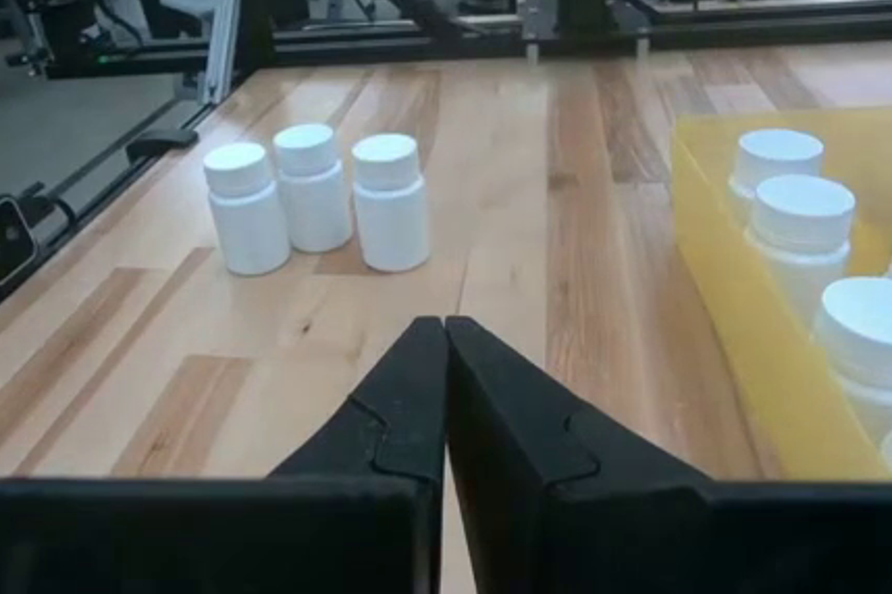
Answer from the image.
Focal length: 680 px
Planning a pinch grasp on the bottle at pixel (240, 179): how wide is it? Answer in a sentence. -> Edge to edge, the bottle at pixel (240, 179) spans 3.9 cm.
Estimate the physical length of the bottle at pixel (240, 179) from the picture. Answer in a sentence. -> From one end to the other, the bottle at pixel (240, 179) is roughly 7.7 cm.
Tell me how far into the scene the bottle at pixel (240, 179) sits, measured from the camera. Answer in a sentence. -> As far as I can tell, the bottle at pixel (240, 179) is 36.9 cm from the camera.
Give the 3D distance separating the bottle at pixel (240, 179) and the yellow tray at pixel (878, 140). Answer in a sentence. -> The 3D distance between the bottle at pixel (240, 179) and the yellow tray at pixel (878, 140) comes to 33.9 cm.
What's the distance to the yellow tray from the camera position? Answer in a sentence. -> The distance from the camera to the yellow tray is 34.9 cm.
